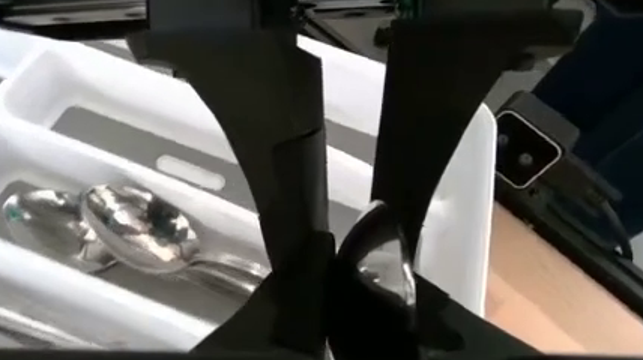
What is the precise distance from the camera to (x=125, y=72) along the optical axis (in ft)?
0.90

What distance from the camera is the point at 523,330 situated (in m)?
0.29

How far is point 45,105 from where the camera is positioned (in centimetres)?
27.1

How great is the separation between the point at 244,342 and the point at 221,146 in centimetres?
24.3

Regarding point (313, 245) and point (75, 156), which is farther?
point (75, 156)

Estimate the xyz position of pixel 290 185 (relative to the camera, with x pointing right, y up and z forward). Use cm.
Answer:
(-0.7, -0.1, 10.0)

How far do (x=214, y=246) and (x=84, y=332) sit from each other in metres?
0.07

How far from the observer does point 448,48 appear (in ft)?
0.28

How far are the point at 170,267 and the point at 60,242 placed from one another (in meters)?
0.06

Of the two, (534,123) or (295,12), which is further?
(534,123)

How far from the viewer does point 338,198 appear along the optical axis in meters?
0.30

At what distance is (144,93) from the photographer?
0.28m

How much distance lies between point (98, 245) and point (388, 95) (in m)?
0.18

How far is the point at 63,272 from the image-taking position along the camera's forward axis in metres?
0.20

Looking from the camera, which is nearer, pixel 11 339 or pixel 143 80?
pixel 11 339

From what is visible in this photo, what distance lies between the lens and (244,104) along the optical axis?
0.309ft

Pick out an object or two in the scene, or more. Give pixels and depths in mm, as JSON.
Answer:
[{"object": "spoon", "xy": [382, 279], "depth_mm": 82}]

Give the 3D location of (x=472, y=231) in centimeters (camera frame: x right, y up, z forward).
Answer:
(7.8, -2.7, 26.4)
